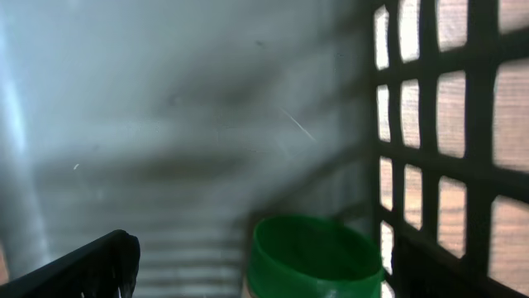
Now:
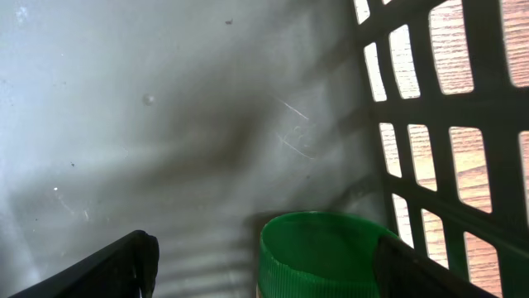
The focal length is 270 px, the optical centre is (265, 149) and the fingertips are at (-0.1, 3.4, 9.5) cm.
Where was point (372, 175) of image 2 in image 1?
[366, 202]
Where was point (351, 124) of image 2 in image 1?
[354, 153]
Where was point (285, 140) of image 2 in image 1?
[291, 154]
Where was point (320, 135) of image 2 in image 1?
[324, 157]
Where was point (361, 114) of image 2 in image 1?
[365, 146]
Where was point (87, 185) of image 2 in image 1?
[102, 167]
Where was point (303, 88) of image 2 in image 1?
[315, 113]
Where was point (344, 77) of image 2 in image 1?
[355, 109]
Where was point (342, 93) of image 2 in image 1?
[351, 123]
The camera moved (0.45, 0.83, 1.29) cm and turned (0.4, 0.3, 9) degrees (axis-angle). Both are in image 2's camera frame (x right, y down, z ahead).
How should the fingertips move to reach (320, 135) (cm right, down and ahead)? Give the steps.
In image 1: (324, 157)
Lens distortion: small
With the camera's turn undone = (324, 157) rotated by (-0.4, -0.3, -9) degrees = (323, 150)
Shift in y = 150 - 135 = 15 px
Pixels from centre = 150 - 149 = 1 px
Depth = (focal length * move down - pixels from centre * move ahead) / shift = (270 * 0.83 - 1 * 1.29) / 15 = (224.1 - 1.29) / 15 = 222.81 / 15 = 14.9 cm
Right of the camera = (x - centre x) * depth / focal length = (320 - 265) * 14.9 / 270 = 3.0 cm
Down from the camera = (y - centre y) * depth / focal length = (135 - 149) * 14.9 / 270 = -0.8 cm
Offset = (right, down, depth) - fingertips = (3.0, -0.8, 14.9) - (-0.1, 3.4, 9.5) = (3.1, -4.2, 5.4) cm
Between the fingers? no
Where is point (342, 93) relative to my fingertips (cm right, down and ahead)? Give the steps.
In image 1: (351, 123)
Lens distortion: small
With the camera's turn undone = (351, 123) rotated by (-0.4, -0.3, -9) degrees = (344, 112)
Shift in y = 112 - 93 = 19 px
Pixels from centre = 112 - 149 = -37 px
Depth = (focal length * move down - pixels from centre * move ahead) / shift = (270 * 0.83 - (-37) * 1.29) / 19 = (224.1 - (-47.73)) / 19 = 271.83 / 19 = 14.3 cm
Right of the camera = (x - centre x) * depth / focal length = (342 - 265) * 14.3 / 270 = 4.1 cm
Down from the camera = (y - centre y) * depth / focal length = (93 - 149) * 14.3 / 270 = -3.0 cm
Offset = (right, down, depth) - fingertips = (4.1, -3.0, 14.3) - (-0.1, 3.4, 9.5) = (4.2, -6.4, 4.8) cm
Between the fingers? no
